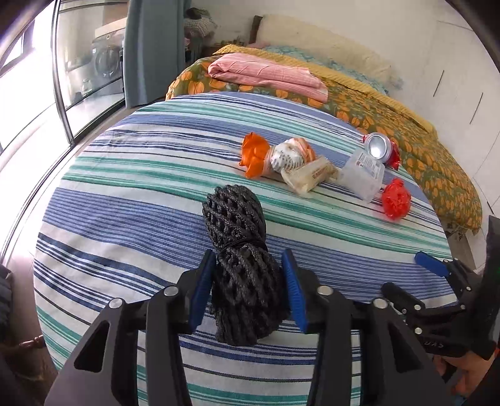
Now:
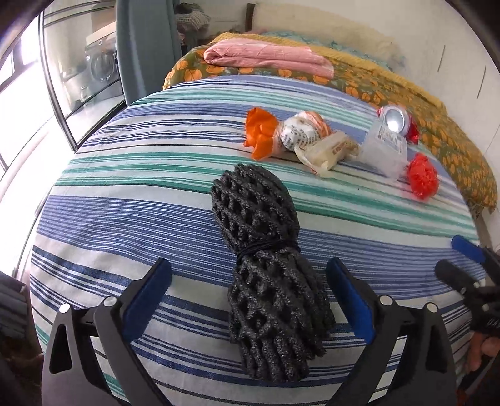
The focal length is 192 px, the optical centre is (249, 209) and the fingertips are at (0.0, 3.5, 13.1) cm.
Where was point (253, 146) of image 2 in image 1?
[247, 166]
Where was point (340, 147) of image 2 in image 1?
[320, 172]
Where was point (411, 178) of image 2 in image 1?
[384, 201]
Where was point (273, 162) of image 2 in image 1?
[263, 181]
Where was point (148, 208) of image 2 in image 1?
[155, 211]
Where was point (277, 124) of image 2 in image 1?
[269, 148]
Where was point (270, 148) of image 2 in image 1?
[261, 169]
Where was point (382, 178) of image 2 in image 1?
[357, 200]
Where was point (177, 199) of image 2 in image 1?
[181, 206]
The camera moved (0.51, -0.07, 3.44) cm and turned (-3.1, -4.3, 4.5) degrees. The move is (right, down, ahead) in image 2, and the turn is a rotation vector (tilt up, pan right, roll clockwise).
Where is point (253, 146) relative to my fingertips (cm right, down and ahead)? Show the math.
In image 1: (247, 166)
Lens distortion: small
Without the rotation = (247, 166) rotated by (3.1, 4.3, -4.5) degrees = (258, 155)
Disparity in y = 155 - 146 = 9 px, too small to triangulate
Estimated depth ≈ 17.3 cm
Right of the camera ≈ 0.4 cm
Down from the camera ≈ -5.9 cm
Offset = (right, down, depth) - fingertips = (0.4, -5.9, 17.3) - (0.0, 3.5, 13.1) = (0.4, -9.4, 4.2) cm
Between the fingers? no
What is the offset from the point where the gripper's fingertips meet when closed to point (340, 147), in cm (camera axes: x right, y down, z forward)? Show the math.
In image 1: (320, 172)
Lens distortion: too large to triangulate
Estimated depth ≈ 16.2 cm
Right of the camera ≈ 8.7 cm
Down from the camera ≈ -5.9 cm
Offset = (right, down, depth) - fingertips = (8.7, -5.9, 16.2) - (0.0, 3.5, 13.1) = (8.7, -9.4, 3.1) cm
Between the fingers? no
